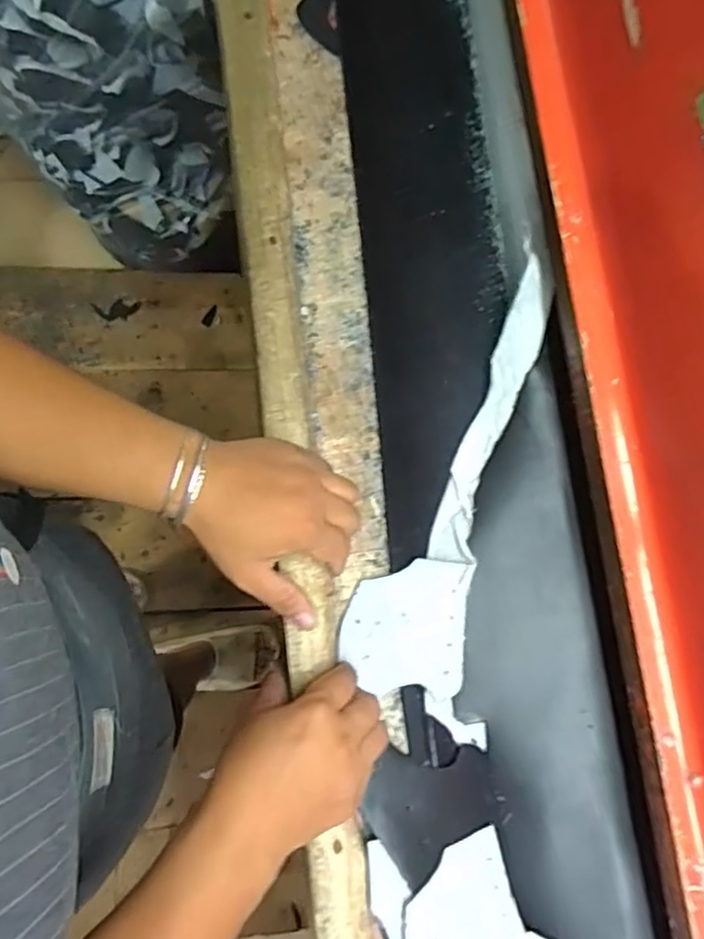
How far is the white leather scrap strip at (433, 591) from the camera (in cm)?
50.9
